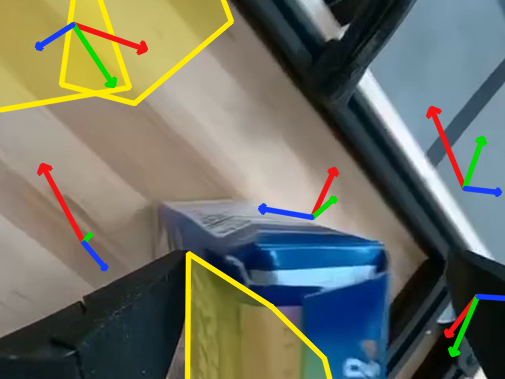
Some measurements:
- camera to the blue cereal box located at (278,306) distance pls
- 8.2 centimetres
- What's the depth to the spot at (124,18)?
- 18.3 centimetres
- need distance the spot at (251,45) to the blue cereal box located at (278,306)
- 15.8 centimetres
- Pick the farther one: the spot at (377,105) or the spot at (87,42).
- the spot at (377,105)
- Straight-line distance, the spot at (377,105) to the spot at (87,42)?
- 14.7 centimetres
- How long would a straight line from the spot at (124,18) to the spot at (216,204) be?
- 9.3 centimetres
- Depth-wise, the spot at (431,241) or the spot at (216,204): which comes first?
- the spot at (216,204)
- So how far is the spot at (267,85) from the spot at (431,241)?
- 14.2 centimetres
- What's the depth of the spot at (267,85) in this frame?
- 21.0 centimetres
